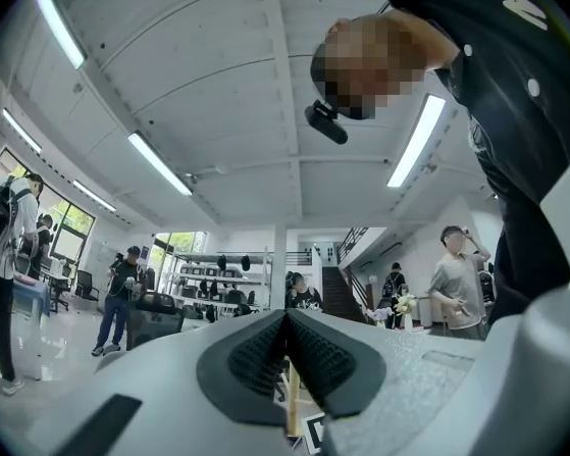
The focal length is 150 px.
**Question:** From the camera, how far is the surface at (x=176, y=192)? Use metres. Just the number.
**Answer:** 2.75

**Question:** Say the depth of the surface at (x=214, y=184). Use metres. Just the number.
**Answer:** 2.59

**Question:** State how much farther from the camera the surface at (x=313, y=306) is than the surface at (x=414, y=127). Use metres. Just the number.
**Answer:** 0.79

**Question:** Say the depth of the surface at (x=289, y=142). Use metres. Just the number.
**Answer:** 1.65

